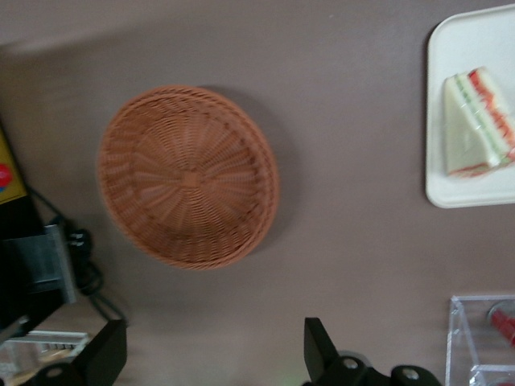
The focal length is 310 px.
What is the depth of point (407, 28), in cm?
42.3
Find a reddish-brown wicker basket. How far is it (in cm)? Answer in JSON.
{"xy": [188, 176], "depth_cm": 52.6}
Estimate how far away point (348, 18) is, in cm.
42.9
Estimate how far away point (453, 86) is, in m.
0.426
